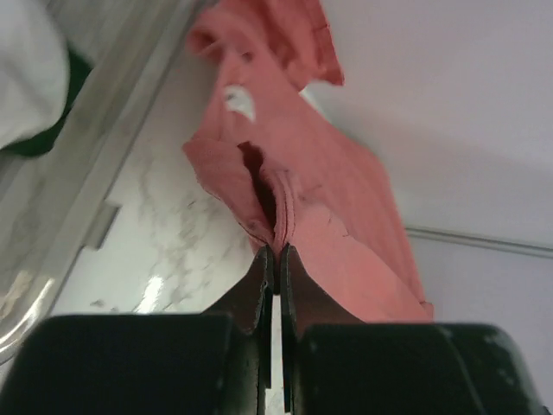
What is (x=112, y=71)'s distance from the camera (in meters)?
0.312

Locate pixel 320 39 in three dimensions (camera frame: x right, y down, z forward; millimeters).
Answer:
(48, -204, 405)

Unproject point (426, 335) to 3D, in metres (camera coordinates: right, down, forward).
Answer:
(0.014, 0.012, 0.032)

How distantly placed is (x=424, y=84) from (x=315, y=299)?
1.527ft

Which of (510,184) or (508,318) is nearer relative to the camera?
(510,184)

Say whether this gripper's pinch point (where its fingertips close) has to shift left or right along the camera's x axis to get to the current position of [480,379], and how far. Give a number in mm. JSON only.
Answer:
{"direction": "right", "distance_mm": 19}

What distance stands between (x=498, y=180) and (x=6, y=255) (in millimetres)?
723

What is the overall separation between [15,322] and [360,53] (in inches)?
18.70

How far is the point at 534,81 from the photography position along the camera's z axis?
39.8cm

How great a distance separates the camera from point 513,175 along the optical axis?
59.2 centimetres

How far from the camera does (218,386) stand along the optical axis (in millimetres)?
32

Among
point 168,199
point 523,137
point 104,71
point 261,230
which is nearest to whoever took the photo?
point 261,230

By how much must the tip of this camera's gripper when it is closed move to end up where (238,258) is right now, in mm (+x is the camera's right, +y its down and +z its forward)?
(-58, 51, 330)

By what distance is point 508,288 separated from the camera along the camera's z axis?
0.843m

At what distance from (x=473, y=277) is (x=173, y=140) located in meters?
0.860

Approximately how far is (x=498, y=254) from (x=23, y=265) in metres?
0.996

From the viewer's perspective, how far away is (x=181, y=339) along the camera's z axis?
0.032m

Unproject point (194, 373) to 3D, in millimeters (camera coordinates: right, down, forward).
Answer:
(-8, 15, 30)

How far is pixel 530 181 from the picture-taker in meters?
0.592

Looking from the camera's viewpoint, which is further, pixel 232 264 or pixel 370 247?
pixel 232 264

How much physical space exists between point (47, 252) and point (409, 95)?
1.590 feet

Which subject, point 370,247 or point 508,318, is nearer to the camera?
point 370,247

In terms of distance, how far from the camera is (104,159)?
1.035 ft

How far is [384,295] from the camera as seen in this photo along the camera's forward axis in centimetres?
42.6

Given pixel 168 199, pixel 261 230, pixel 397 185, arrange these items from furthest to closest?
pixel 397 185 → pixel 168 199 → pixel 261 230

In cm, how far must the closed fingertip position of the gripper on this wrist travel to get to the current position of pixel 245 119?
16.4

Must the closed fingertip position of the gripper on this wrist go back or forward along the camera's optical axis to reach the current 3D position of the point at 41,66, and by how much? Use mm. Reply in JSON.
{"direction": "forward", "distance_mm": 79}
